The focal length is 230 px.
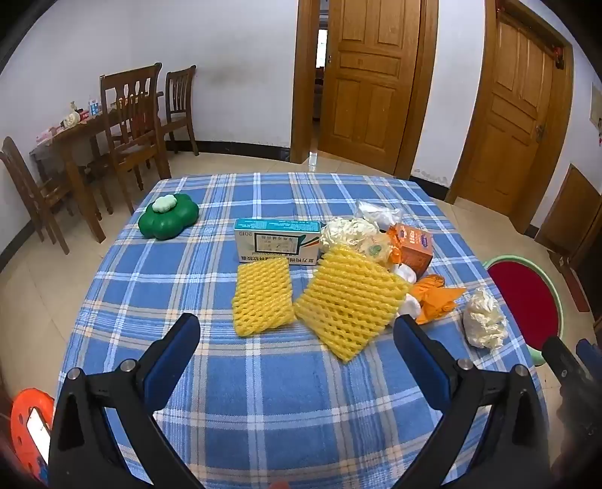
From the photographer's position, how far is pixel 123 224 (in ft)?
3.905

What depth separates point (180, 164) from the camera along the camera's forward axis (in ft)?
6.062

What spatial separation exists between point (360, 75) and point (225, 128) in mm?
1275

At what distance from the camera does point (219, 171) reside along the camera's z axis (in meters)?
1.712

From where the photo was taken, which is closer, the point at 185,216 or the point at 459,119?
the point at 185,216

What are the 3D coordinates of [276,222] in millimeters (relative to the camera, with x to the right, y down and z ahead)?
(-23, -28, 240)

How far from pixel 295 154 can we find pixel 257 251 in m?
1.755

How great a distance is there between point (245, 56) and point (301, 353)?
202.5cm

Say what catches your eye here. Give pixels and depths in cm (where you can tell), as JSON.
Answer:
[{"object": "crumpled cream paper", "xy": [484, 324], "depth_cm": 16.4}, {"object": "blue plaid tablecloth", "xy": [263, 376], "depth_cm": 17.0}, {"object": "orange box", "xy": [414, 245], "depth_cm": 23.1}, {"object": "orange stool", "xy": [26, 425]}, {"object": "green flower-shaped container", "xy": [167, 216], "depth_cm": 28.0}]

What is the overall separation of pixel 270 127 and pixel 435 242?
1788mm

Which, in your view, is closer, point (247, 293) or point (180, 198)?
point (247, 293)

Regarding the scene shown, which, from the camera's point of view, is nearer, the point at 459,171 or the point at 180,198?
the point at 180,198

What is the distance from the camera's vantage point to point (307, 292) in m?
0.204

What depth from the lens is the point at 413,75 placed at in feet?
3.949

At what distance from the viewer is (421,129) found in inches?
52.16

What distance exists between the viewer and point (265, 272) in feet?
0.753

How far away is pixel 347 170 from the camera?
180.1 centimetres

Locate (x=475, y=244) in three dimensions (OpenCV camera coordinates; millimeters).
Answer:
(1181, -28, 1212)
